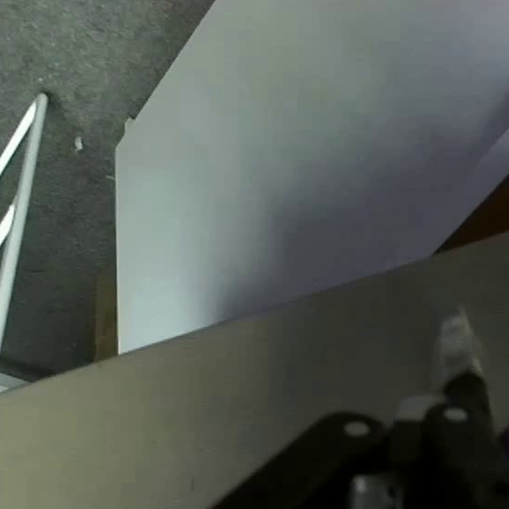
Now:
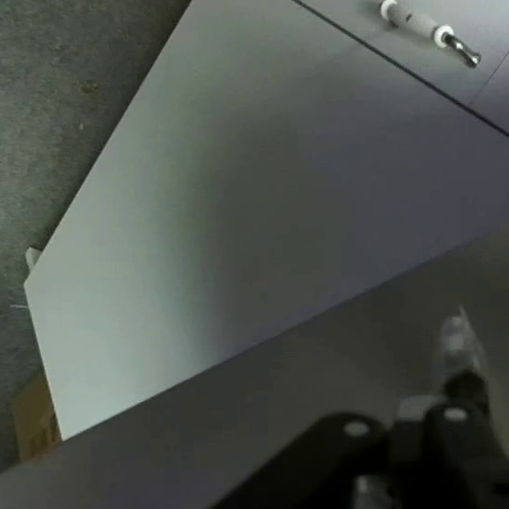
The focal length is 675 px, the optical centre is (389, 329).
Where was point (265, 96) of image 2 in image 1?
out of view
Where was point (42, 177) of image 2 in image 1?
[148, 42]
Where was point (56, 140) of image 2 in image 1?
[166, 4]
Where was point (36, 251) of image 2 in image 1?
[134, 122]
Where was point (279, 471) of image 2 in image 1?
on the gripper
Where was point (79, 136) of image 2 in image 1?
[189, 3]
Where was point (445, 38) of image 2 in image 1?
out of view
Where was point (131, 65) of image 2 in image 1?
out of view
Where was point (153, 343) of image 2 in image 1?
[211, 193]
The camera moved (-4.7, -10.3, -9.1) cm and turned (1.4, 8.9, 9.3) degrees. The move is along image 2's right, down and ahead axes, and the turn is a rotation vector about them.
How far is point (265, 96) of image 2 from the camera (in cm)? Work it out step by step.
Same point in image 1: out of view, so can't triangulate
Depth ~ 74.4 cm
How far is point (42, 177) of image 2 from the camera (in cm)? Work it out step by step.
Same point in image 1: (148, 42)
Lens distortion: small
Corrected for the turn = (148, 42) rotated by (-1.4, -8.9, -9.3) degrees = (-21, 94)
Disparity in y = 94 - 177 = -83 px
Pixels from centre = 94 - 329 = -235 px
Depth = (focal length * move down - pixels from centre * move ahead) / disparity = (675 * (-10.3) - (-235) * (-9.1)) / (-83) = (-6952.5 - 2138.5) / (-83) = -9091 / (-83) = 109.5 cm
